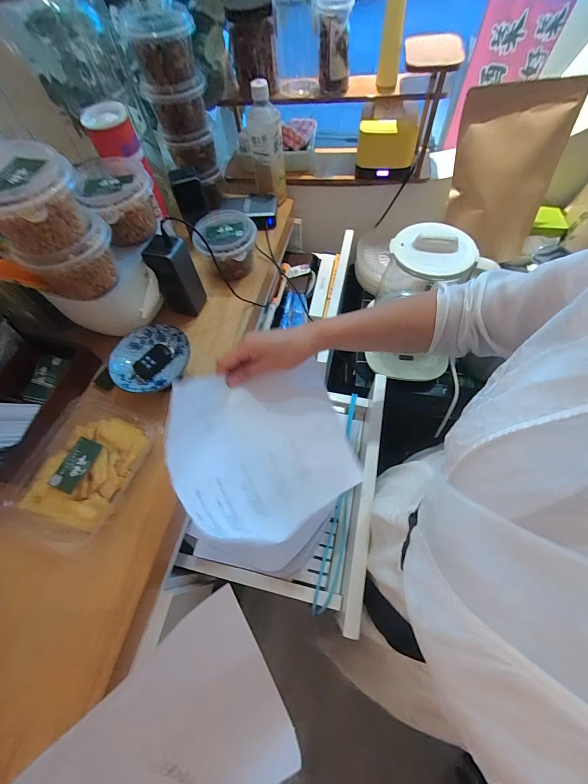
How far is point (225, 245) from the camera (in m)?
0.55
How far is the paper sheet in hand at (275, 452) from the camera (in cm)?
38.6
